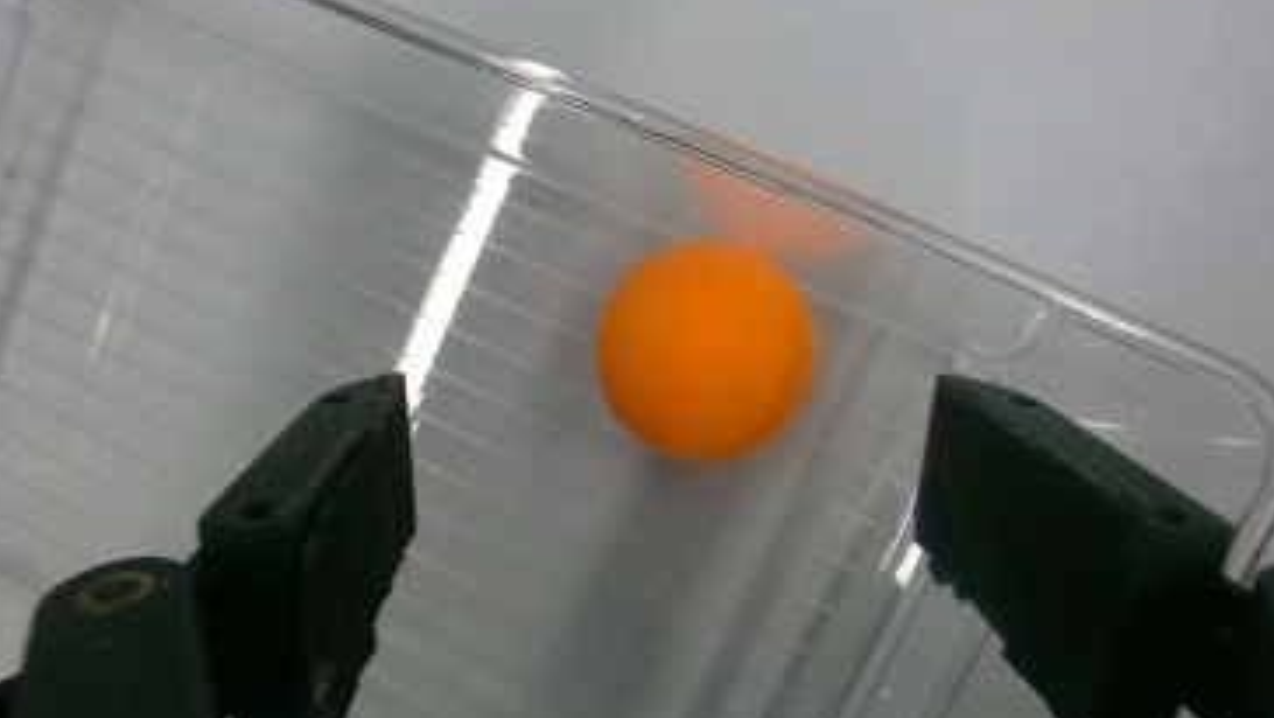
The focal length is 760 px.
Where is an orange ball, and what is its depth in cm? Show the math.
Location: (705, 351)
Endpoints: (626, 427), (782, 271)
Apparent size = √((782 − 626)² + (427 − 271)²) = 221 px
True size ≈ 3.7 cm
Depth = focal length × true size / apparent size = 760 × 3.7 / 221 = 12.7 cm
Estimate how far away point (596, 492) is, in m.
0.17
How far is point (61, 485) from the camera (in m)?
0.19
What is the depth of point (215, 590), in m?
0.07
